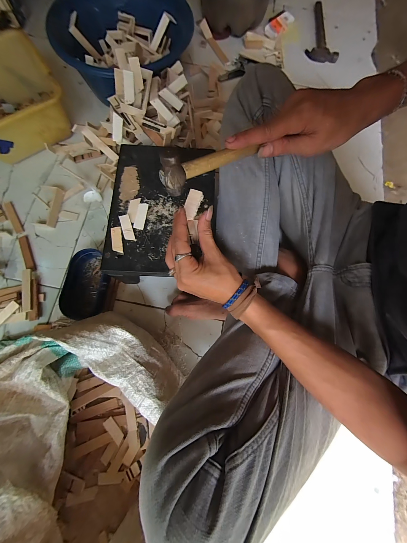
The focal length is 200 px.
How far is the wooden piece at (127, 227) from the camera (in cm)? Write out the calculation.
Edge pixels: (123, 215), (130, 240)
Actual size ~ 4.9 cm
Size in the image = sqrt((130 - 123)**2 + (240 - 215)**2) = 26 px
Depth = focal length * actual size / size in the image = 200 * 4.9 / 26 = 37.7 cm
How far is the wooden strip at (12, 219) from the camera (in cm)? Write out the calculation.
Edge pixels: (5, 202), (21, 234)
Actual size ~ 9.3 cm
Size in the image = sqrt((21 - 5)**2 + (234 - 202)**2) = 36 px
Depth = focal length * actual size / size in the image = 200 * 9.3 / 36 = 51.7 cm
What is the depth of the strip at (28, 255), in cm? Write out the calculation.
Edge pixels: (22, 235), (32, 270)
Actual size ~ 9.1 cm
Size in the image = sqrt((32 - 22)**2 + (270 - 235)**2) = 36 px
Depth = focal length * actual size / size in the image = 200 * 9.1 / 36 = 50.6 cm
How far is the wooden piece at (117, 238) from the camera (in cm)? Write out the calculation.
Edge pixels: (115, 227), (118, 253)
Actual size ~ 4.9 cm
Size in the image = sqrt((118 - 115)**2 + (253 - 227)**2) = 26 px
Depth = focal length * actual size / size in the image = 200 * 4.9 / 26 = 37.7 cm
